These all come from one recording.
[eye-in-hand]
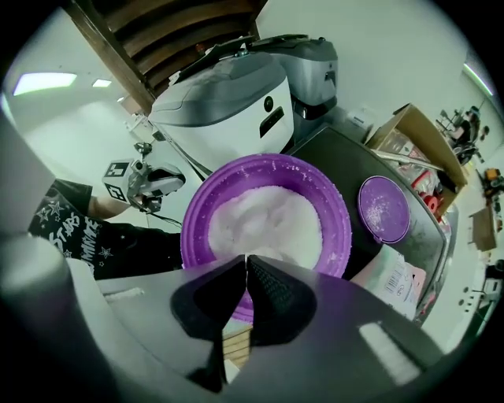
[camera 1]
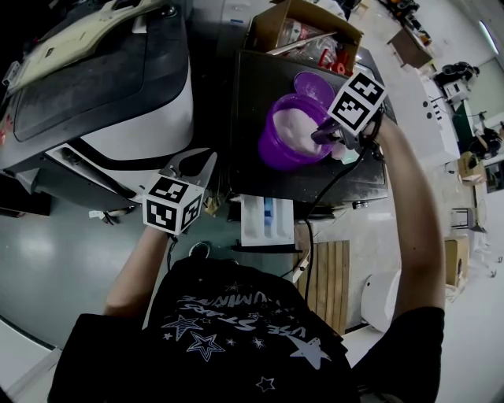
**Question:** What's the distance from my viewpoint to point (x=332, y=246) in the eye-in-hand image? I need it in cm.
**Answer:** 9.9cm

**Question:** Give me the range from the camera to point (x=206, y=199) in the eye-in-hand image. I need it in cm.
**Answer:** 14.8cm

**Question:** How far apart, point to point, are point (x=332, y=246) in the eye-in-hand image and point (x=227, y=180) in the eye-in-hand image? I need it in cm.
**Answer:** 14.3cm

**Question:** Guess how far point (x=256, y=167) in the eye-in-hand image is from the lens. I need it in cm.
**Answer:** 14.9cm

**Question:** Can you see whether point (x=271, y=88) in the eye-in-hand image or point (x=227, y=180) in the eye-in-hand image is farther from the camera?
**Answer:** Point (x=271, y=88) in the eye-in-hand image

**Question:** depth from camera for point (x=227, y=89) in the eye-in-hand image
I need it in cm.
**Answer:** 23.7cm

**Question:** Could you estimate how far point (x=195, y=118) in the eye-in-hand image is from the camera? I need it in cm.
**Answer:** 26.7cm

